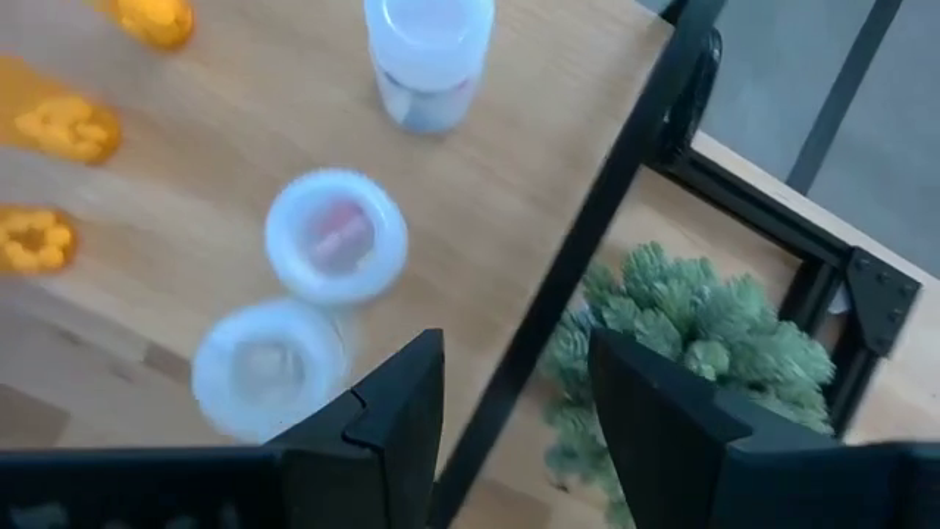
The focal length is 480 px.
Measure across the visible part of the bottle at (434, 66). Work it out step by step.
True size ≈ 3.1 cm
Edges: (375, 66), (483, 66)
Apparent size = 483 − 375 = 108 px
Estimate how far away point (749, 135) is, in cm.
115.6
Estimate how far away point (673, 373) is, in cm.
8.0
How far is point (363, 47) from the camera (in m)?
0.170
